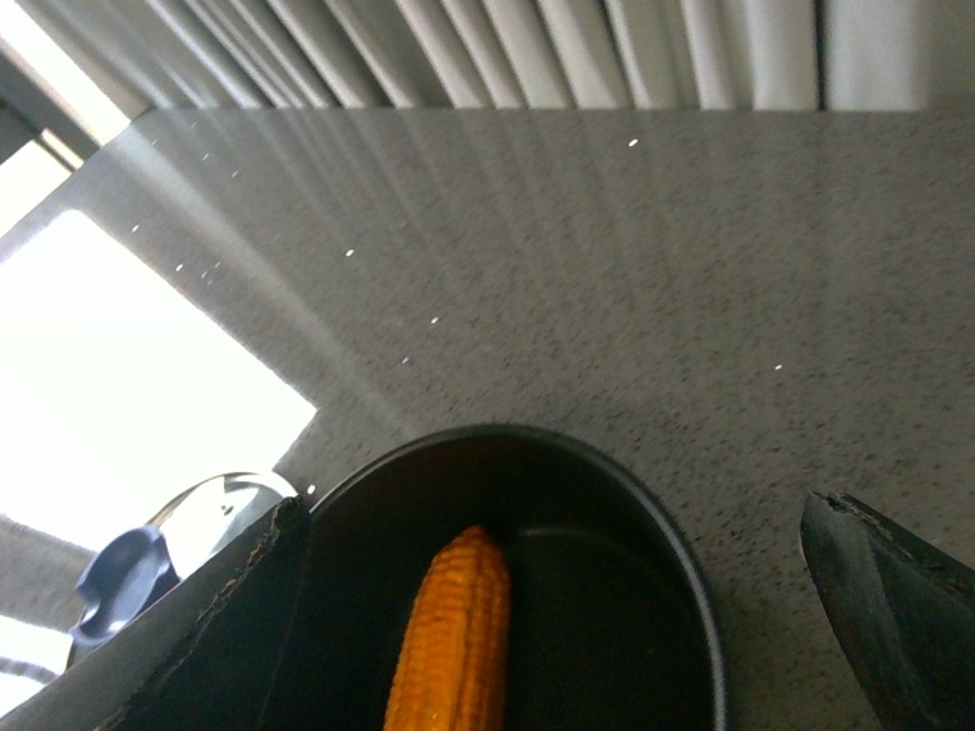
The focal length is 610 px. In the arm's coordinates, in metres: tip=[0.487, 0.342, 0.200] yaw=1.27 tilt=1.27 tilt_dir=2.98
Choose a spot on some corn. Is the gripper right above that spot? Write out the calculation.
Corn: at (448, 681)
Where the gripper would land: (716, 727)
Error right in the image ≈ -0.095 m
Error up in the image ≈ 0.017 m
Image right, in the arm's axes = (cos(yaw), sin(yaw)) = (cos(1.27), sin(1.27)) = (0.296, 0.955)
Image up, in the arm's axes = (-sin(yaw), cos(yaw)) = (-0.955, 0.296)
Move = error right * image right + error up * image up = -0.095 * (0.296, 0.955) + 0.017 * (-0.955, 0.296) = (-0.044, -0.086) m
New position = tip + move = (0.487, 0.342) + (-0.044, -0.086) = (0.443, 0.256) m
Length of the move = sqrt((-0.044)^2 + (-0.086)^2) = 0.097 m
Lined up (within 0.02 m)? 0.097 >= 0.02, so no
